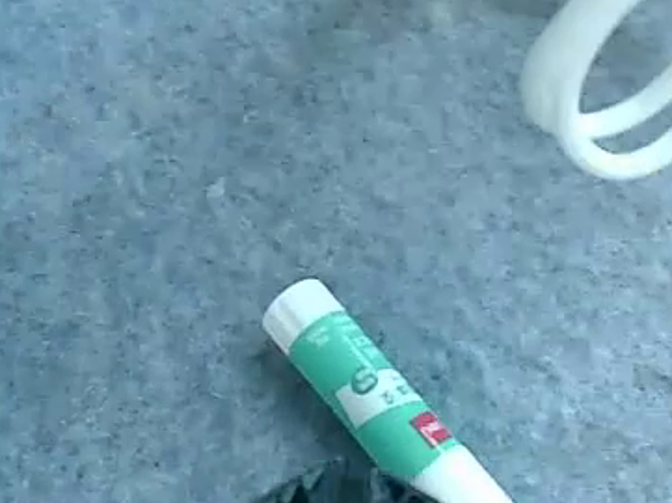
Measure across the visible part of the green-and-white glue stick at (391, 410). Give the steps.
Actual size ≈ 1.9 cm
Opposite edges: (358, 440), (414, 391)
Size in the image = √((414 − 358)² + (440 − 391)²) = 74 px
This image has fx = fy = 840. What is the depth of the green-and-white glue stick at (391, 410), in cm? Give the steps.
Depth = focal length × actual size ÷ size in the image = 840 × 1.9 ÷ 74 = 21.6 cm
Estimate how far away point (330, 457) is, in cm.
21.9
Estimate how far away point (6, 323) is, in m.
0.23
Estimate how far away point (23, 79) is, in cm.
26.6
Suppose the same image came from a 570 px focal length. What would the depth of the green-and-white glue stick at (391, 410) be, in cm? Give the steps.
Depth = focal length × actual size ÷ size in the image = 570 × 1.9 ÷ 74 = 14.6 cm
